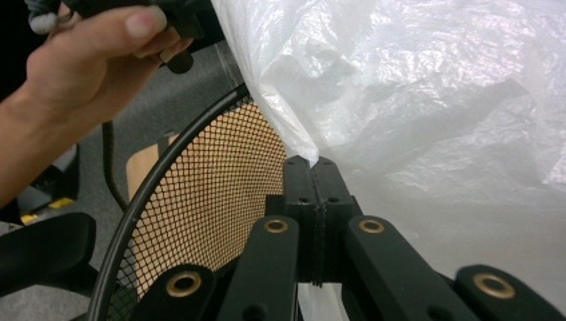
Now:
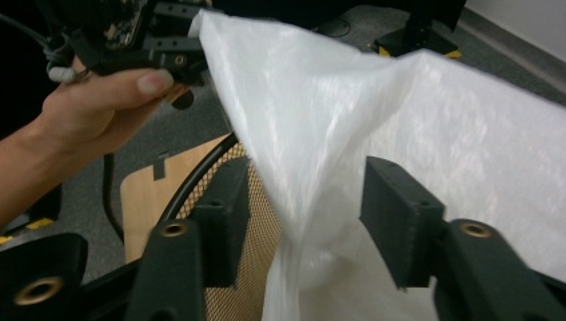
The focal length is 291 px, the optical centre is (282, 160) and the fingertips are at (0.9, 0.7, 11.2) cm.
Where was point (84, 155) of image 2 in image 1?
[80, 124]
